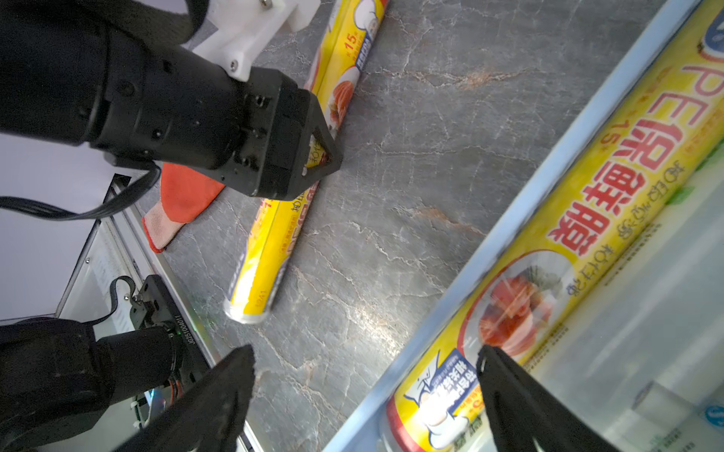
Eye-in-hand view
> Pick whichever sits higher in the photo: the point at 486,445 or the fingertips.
the fingertips
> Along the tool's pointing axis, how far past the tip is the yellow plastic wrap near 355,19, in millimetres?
187 millimetres
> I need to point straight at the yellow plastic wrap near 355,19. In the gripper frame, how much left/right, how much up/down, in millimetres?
left: 8 millimetres and up: 132 millimetres
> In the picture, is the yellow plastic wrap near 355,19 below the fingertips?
no
